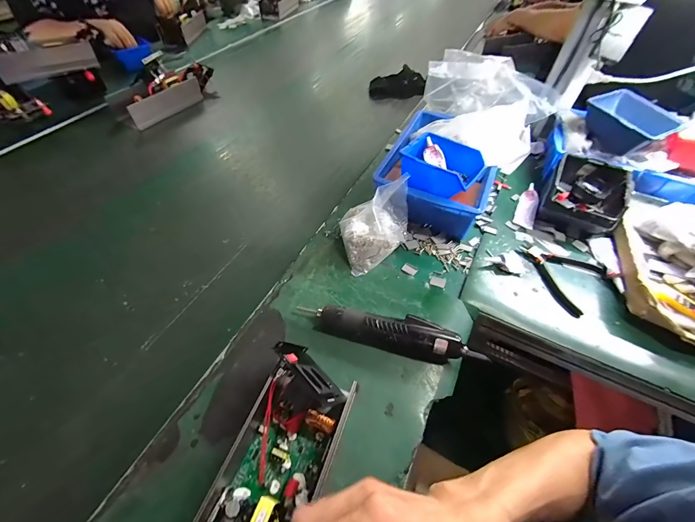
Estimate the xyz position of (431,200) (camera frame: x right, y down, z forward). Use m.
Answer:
(0.145, -0.104, 0.520)

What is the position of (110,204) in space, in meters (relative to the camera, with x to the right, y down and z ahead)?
(-0.781, -0.185, 1.000)

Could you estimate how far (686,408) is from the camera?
0.41 m

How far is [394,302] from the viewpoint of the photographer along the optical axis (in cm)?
48.7

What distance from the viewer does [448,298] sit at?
1.610ft

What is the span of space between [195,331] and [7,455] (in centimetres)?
23.3

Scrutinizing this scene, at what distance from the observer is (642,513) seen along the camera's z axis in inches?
9.75

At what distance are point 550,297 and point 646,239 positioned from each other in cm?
22.2

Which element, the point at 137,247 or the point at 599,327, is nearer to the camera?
the point at 599,327

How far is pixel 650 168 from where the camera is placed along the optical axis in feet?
1.90

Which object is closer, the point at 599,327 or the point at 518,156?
the point at 599,327

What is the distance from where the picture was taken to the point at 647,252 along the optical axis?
0.51 meters

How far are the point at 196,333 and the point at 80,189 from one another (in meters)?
0.79

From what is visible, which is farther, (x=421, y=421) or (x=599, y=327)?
(x=599, y=327)

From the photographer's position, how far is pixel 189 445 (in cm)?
36.1

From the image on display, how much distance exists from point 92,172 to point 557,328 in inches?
50.34

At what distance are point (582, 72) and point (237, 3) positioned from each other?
1421 mm

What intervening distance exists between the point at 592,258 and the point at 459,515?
49.7 cm

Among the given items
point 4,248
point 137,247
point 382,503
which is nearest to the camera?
point 382,503

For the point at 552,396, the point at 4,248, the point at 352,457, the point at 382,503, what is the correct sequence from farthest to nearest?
1. the point at 552,396
2. the point at 4,248
3. the point at 352,457
4. the point at 382,503

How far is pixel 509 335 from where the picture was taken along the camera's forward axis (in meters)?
0.49

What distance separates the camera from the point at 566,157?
1.872 feet

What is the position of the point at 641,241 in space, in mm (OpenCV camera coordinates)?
(500, -33, 516)
